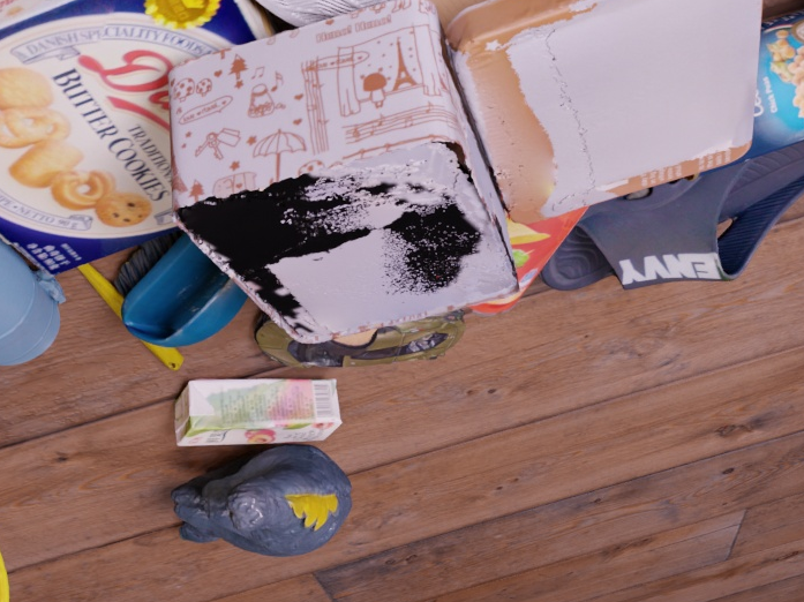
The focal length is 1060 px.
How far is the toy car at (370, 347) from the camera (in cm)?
78.1
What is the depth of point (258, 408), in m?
0.812
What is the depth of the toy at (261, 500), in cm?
88.6
